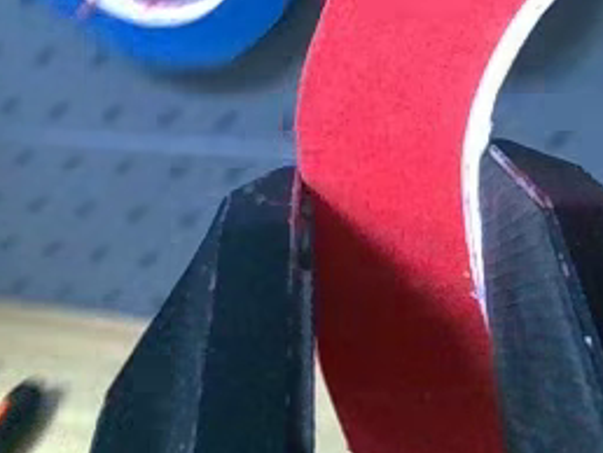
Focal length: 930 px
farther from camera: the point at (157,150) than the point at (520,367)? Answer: yep
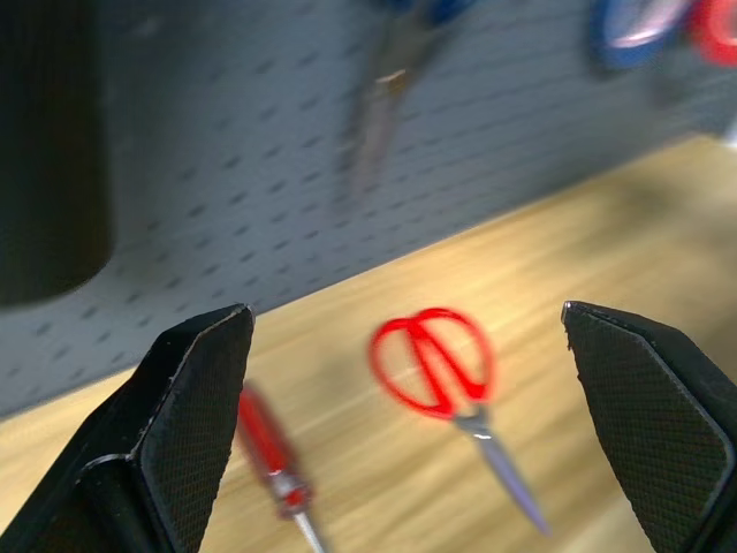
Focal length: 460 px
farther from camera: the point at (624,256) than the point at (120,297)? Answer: yep
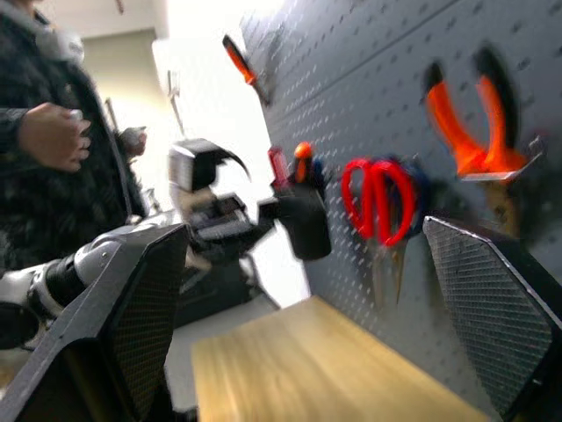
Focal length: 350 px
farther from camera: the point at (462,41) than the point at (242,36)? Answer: nope
